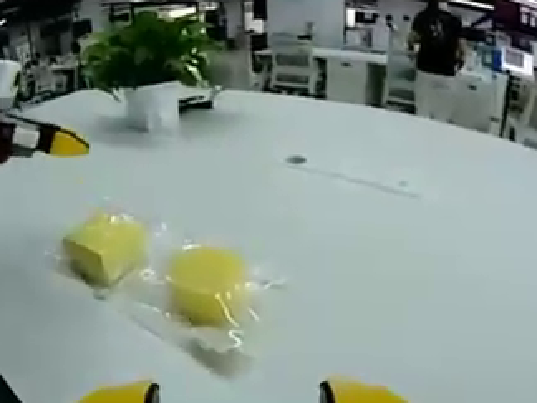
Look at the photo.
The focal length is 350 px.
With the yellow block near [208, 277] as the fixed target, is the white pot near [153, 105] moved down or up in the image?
Down

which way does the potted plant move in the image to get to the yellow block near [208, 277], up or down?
Down

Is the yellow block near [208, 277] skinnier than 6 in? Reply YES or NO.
YES

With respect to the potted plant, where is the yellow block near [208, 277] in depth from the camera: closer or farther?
Closer

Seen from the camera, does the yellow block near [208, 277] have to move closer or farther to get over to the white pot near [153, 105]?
Farther

